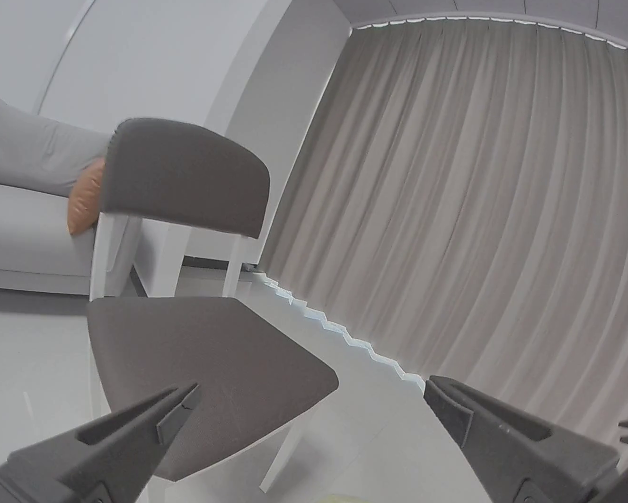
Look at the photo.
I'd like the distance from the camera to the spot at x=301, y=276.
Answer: About 2.07 m.
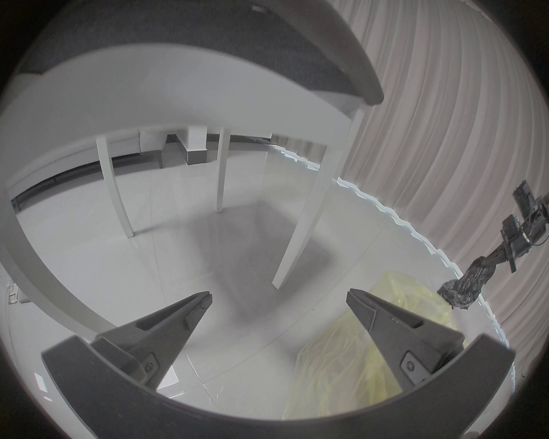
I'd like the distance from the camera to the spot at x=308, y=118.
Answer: About 0.11 m.
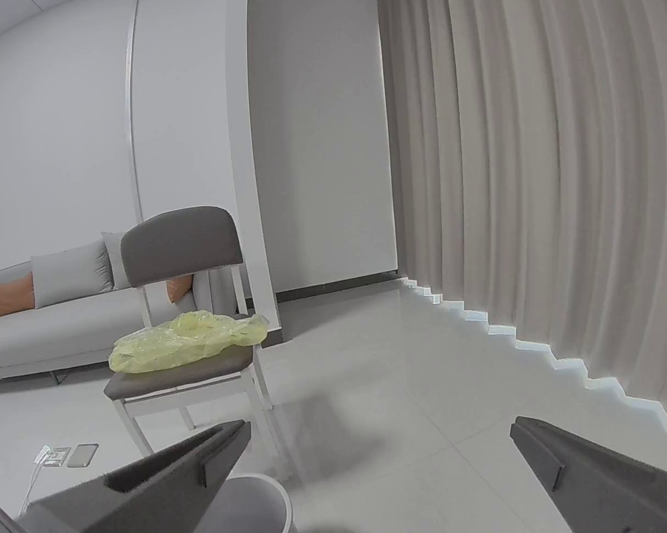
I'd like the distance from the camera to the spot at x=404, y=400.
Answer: About 1.01 m.
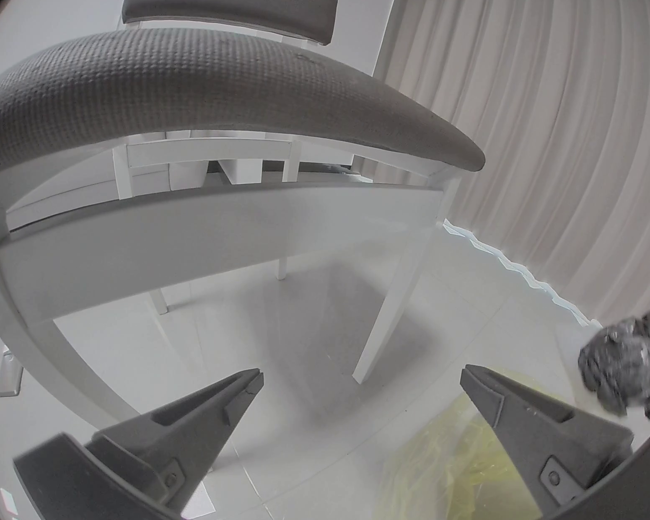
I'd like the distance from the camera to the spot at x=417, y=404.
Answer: About 0.37 m.
